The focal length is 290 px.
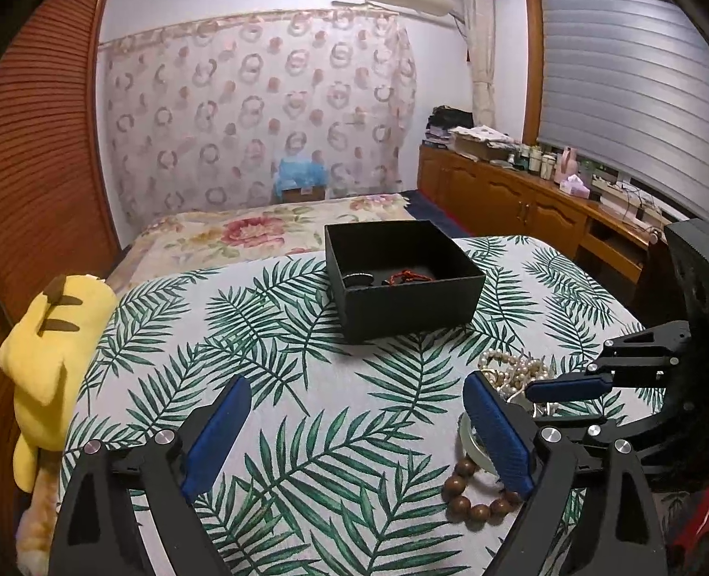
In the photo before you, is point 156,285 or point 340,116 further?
point 340,116

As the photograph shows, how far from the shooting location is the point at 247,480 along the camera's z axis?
142mm

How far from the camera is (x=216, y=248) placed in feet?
3.289

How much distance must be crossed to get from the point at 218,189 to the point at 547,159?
219.3cm

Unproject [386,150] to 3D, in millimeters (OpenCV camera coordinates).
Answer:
(247, -1064, 2051)

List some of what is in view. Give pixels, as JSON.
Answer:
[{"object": "red bracelet", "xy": [408, 276]}]

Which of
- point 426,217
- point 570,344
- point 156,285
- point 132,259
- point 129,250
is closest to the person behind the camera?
point 570,344

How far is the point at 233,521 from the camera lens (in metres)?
0.117

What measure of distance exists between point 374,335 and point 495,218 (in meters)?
1.619

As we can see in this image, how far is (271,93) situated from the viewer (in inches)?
62.88

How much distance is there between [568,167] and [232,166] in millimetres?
2138

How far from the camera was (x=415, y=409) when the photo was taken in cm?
19.2

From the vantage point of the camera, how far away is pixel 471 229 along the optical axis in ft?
5.893

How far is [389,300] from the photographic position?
0.227 m

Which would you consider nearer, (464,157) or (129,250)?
(129,250)

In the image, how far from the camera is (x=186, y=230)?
1.102 metres

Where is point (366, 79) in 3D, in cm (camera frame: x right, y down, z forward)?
(7.9, -153.1, 170.8)

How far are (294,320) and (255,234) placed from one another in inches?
37.14
